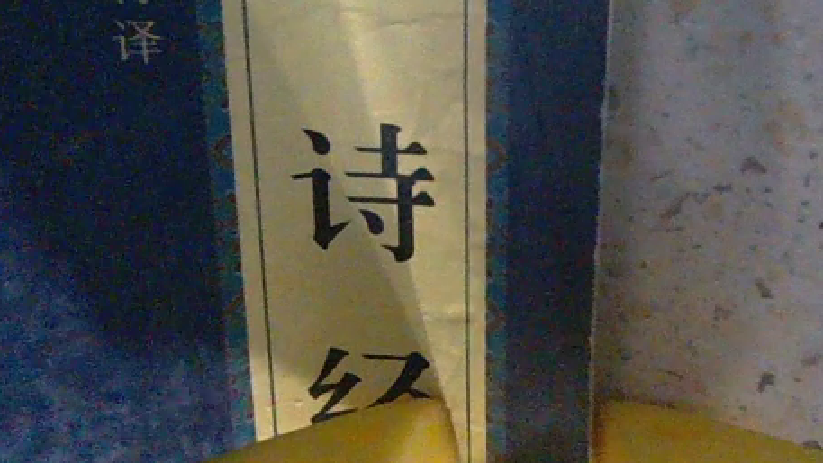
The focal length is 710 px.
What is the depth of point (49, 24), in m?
0.081
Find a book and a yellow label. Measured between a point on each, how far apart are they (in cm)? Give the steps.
Book: at (265, 40), depth ≈ 7.7 cm
Yellow label: at (352, 9), depth ≈ 7.5 cm
Gap across the image ≈ 1.0 cm
Depth gap = 7.7 - 7.5 = 0.2 cm
Straight-line distance = √(gap across the image² + depth gap²) = √(1.0² + 0.2²) = 1.0 cm
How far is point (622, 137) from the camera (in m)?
0.077
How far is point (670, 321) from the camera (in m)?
0.079
